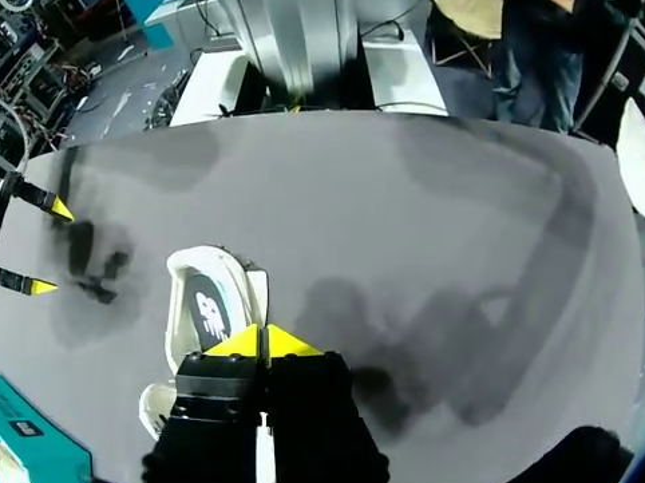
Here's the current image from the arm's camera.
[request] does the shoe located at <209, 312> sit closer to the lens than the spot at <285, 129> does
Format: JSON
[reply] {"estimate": true}
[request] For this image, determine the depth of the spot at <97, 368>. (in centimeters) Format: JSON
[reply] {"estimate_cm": 29.7}
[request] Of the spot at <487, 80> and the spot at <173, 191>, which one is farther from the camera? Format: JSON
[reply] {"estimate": "spot at <487, 80>"}
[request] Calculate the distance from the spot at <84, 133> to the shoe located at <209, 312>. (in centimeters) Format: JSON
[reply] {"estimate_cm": 232.5}
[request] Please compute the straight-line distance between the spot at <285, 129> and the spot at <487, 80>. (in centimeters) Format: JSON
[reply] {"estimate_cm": 180.9}
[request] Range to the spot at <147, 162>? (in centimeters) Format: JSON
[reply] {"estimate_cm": 41.5}
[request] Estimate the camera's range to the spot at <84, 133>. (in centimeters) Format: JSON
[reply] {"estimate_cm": 151.9}
